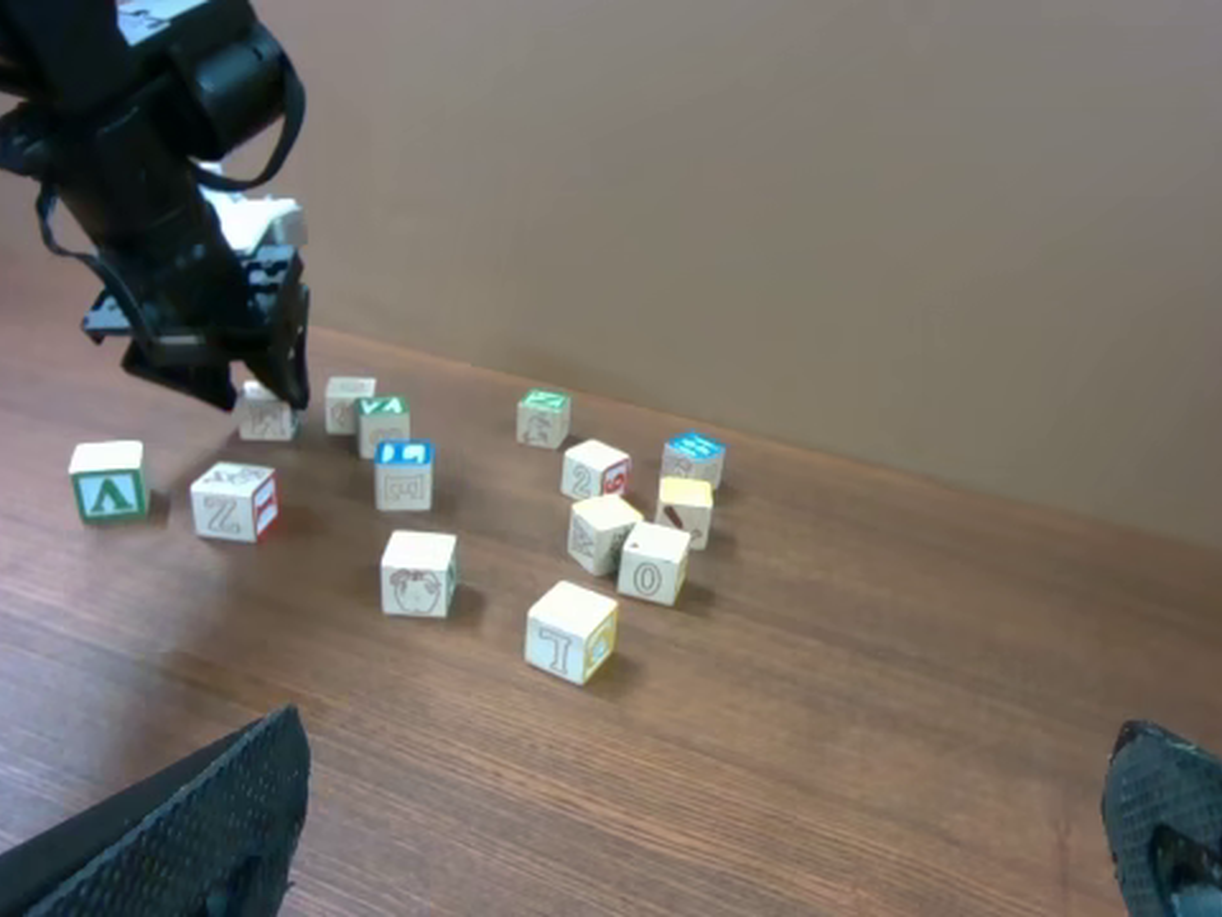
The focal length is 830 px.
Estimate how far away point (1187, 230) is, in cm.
51.3
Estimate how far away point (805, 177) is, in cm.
56.4
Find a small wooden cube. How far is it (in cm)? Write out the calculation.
Pixel: (108, 462)
Opposite edges: (105, 444), (112, 520)
Size in the image = sqrt((112 - 105)^2 + (520 - 444)^2) = 76 px
Real size: about 4.0 cm
Distance = focal length * real size / size in the image = 830 * 4.0 / 76 = 43.7 cm
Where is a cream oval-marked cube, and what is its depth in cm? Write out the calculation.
Pixel: (571, 635)
Opposite edges: (555, 673), (585, 589)
Size in the image = sqrt((585 - 555)^2 + (673 - 589)^2) = 89 px
Real size: about 3.9 cm
Distance = focal length * real size / size in the image = 830 * 3.9 / 89 = 36.4 cm
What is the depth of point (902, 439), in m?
0.618
